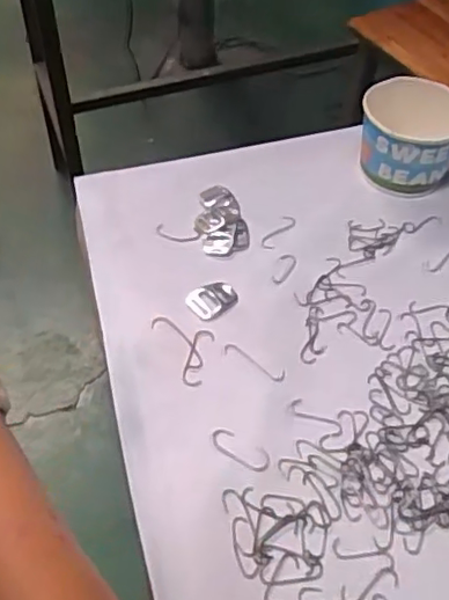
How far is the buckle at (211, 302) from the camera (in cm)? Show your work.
Edges: (193, 314), (230, 285)
Real span: about 3.7 cm
Apparent span = sqrt((230 - 193)^2 + (314 - 285)^2) = 47 px
Focal length: about 680 px
Depth = focal length * real span / apparent span = 680 * 3.7 / 47 = 53.5 cm
